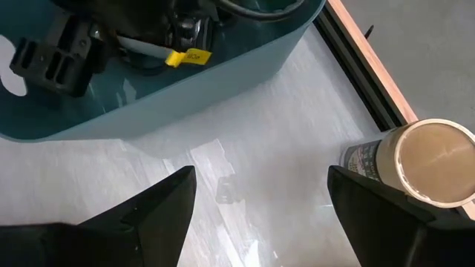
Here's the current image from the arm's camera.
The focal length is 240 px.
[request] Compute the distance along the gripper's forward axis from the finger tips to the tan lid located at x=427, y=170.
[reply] 4.8 cm forward.
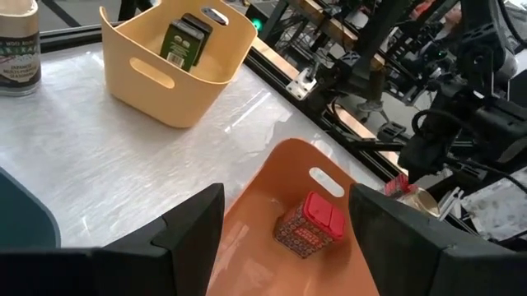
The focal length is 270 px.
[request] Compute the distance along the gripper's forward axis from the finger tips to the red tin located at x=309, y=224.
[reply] 19.7 cm forward.
